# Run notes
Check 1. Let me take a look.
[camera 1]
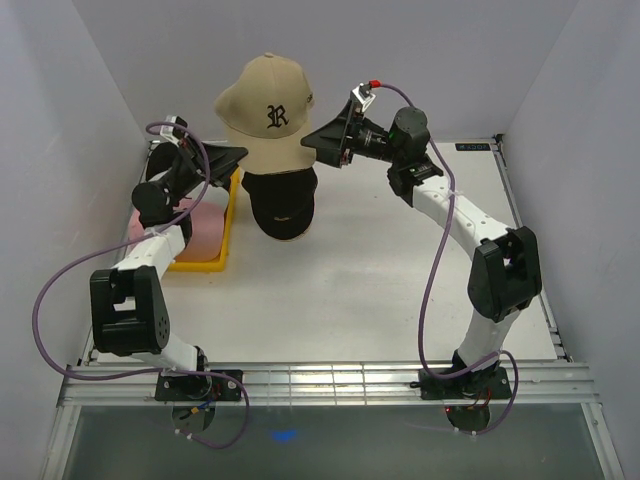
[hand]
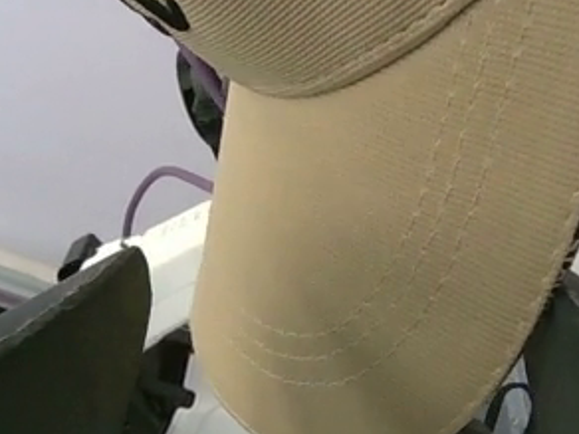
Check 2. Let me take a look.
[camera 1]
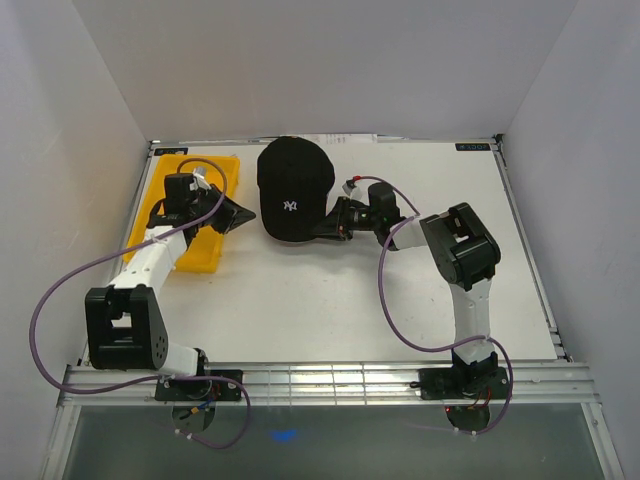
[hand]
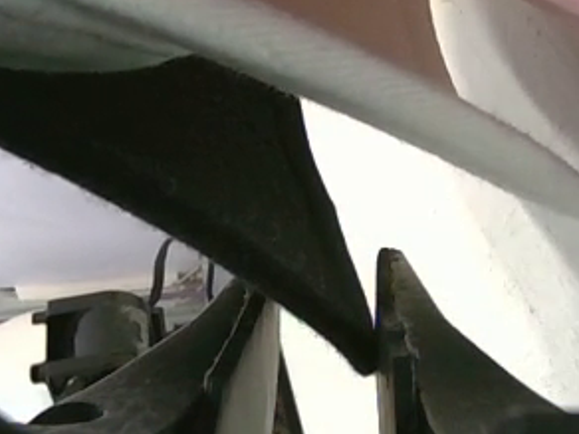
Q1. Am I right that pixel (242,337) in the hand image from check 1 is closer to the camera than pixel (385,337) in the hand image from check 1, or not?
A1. no

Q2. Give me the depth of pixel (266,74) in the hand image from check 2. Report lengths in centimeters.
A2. 7.5

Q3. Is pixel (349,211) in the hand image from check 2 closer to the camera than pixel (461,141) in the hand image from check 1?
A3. no

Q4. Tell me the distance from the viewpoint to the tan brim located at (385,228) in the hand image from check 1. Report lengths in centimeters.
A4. 13.1

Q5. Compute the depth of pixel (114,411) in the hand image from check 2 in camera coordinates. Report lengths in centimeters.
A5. 7.5

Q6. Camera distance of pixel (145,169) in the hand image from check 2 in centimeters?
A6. 8.4

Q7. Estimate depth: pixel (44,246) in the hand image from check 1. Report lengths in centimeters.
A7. 90.9

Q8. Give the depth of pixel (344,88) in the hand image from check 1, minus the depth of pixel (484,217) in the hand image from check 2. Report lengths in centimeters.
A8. -8.9

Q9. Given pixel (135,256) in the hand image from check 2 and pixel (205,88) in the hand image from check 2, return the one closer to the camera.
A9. pixel (205,88) in the hand image from check 2

